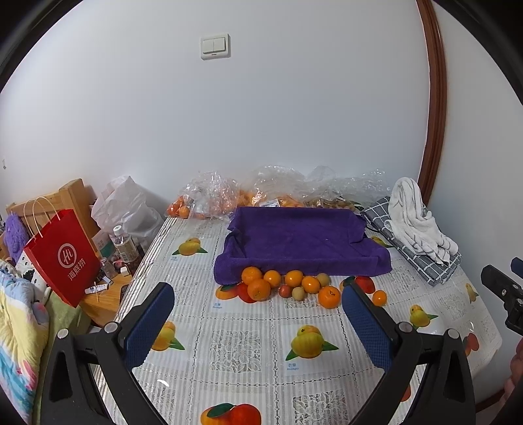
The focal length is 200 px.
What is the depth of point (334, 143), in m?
0.579
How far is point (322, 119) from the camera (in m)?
0.540
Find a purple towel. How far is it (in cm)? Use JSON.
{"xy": [313, 241], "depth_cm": 48.3}
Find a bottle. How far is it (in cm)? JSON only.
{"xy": [124, 244], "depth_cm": 48.9}
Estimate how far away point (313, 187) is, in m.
0.593
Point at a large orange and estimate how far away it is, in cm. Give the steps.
Pixel: (251, 273)
Endpoints: (241, 279), (259, 270)
Size in the image = √((259 - 241)² + (279 - 270)²) = 20 px
True size ≈ 3.9 cm
Depth = focal length × true size / size in the image = 200 × 3.9 / 20 = 39.0 cm
